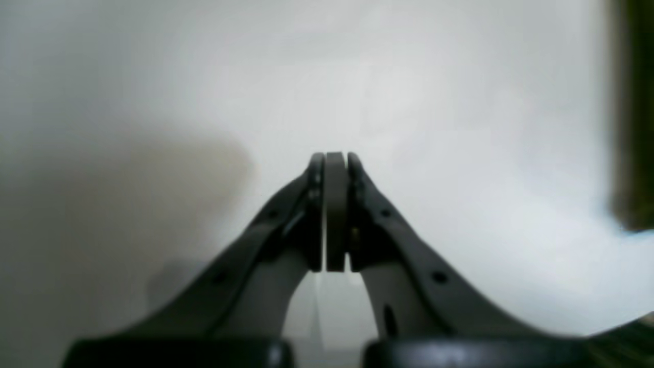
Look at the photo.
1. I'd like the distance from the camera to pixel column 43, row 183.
About 15.2 centimeters
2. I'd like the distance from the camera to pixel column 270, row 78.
About 15.3 centimeters
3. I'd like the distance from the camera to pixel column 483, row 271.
About 16.0 centimeters
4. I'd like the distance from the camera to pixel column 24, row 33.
About 14.8 centimeters
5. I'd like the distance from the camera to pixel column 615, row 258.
About 16.0 centimeters
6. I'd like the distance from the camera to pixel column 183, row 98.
About 15.1 centimeters
